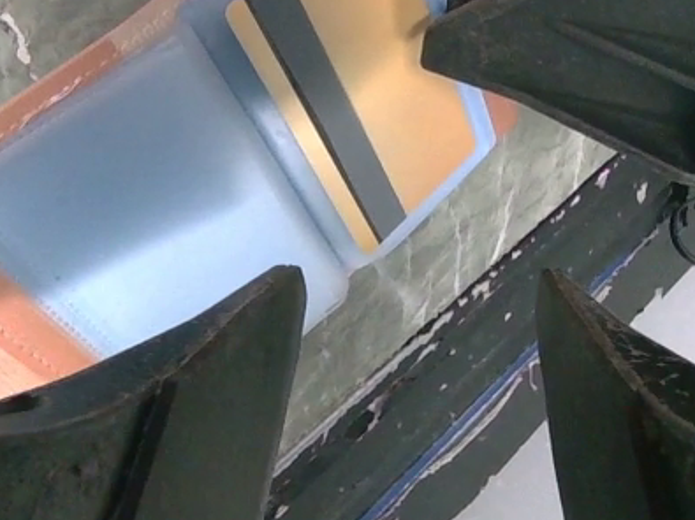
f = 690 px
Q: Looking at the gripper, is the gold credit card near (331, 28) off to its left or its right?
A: From what I can see, left.
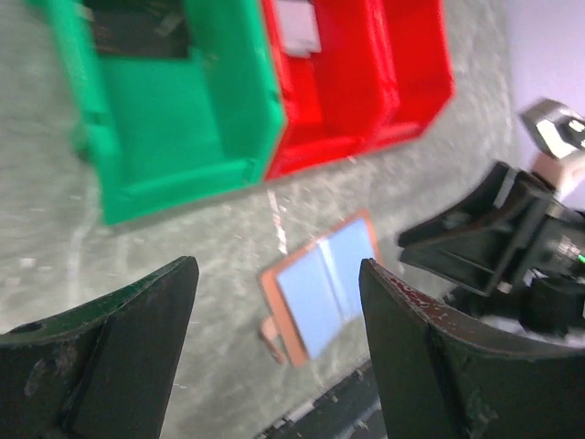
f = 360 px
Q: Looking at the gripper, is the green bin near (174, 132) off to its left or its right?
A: From what I can see, left.
